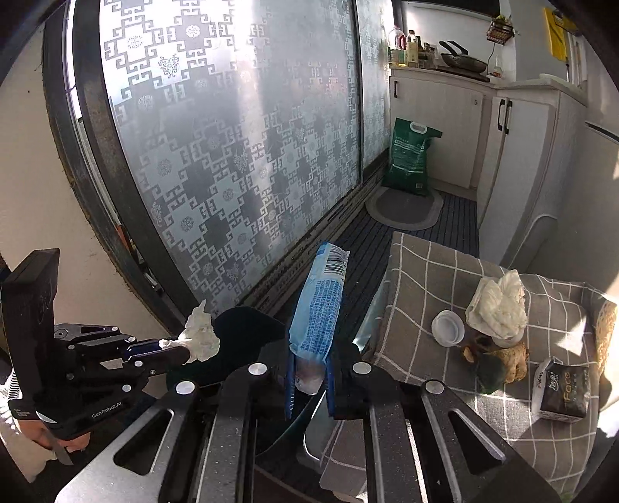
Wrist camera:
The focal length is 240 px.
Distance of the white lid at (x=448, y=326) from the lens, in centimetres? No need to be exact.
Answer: 17 cm
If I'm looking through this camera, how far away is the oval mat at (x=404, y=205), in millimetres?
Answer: 1139 mm
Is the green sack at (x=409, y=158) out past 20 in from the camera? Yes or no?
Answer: yes
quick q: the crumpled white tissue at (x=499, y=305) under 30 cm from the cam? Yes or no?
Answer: yes
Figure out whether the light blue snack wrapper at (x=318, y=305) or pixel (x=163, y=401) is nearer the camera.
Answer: pixel (x=163, y=401)
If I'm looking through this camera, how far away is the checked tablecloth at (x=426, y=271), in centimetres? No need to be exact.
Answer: 21 cm
